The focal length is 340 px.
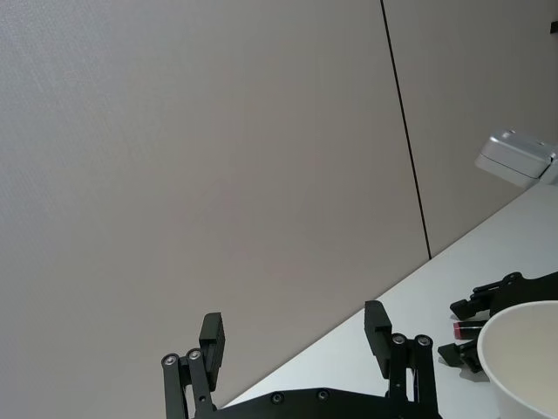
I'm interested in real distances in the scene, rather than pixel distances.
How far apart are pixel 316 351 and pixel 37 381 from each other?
10.39 inches

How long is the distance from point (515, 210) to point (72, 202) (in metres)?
0.64

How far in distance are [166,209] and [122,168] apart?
0.05m

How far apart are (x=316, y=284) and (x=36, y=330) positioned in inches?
10.73

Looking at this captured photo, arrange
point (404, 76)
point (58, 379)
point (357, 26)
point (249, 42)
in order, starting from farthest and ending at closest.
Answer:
point (404, 76) > point (357, 26) > point (249, 42) > point (58, 379)

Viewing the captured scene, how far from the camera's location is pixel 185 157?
0.32 meters

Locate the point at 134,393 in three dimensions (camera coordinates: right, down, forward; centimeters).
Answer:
(-13.4, 17.4, 31.3)

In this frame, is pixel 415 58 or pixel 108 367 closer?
pixel 108 367

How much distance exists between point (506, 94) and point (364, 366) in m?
0.49

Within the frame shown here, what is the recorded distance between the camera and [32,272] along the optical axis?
26.5 centimetres

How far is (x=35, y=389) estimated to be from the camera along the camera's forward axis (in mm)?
273

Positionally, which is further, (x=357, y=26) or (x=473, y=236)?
(x=473, y=236)

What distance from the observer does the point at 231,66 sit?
327 millimetres

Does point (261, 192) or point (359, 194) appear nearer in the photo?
point (261, 192)

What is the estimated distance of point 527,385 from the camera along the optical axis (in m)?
0.20

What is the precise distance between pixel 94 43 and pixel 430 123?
41.1 cm

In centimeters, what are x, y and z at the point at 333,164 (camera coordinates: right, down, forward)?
(6.2, -4.6, 39.9)

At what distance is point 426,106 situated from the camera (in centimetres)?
46.7

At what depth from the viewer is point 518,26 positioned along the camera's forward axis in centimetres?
55.2

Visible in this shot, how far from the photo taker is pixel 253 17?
0.33 m

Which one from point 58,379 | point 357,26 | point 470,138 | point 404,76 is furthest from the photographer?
point 470,138

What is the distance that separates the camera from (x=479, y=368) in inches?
12.58

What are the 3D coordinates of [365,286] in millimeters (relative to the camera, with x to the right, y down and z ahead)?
(111, 108, 448)
